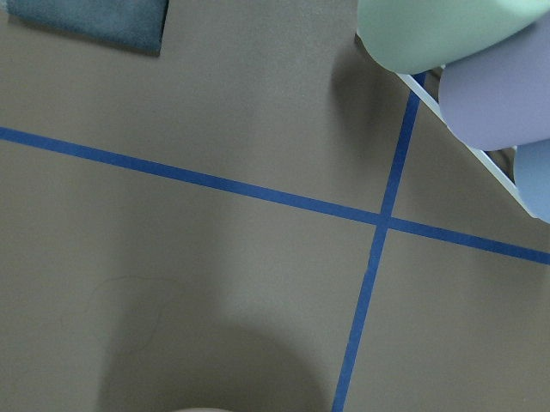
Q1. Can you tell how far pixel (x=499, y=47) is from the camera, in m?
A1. Around 0.221 m

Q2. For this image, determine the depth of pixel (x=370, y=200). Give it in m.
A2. Around 0.338 m

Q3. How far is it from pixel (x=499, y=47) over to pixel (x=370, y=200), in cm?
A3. Around 15.1 cm

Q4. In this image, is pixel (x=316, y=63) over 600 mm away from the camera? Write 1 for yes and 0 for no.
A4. 0

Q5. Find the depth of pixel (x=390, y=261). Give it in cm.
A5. Around 34.1 cm

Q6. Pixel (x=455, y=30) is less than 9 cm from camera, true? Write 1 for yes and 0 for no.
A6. 0

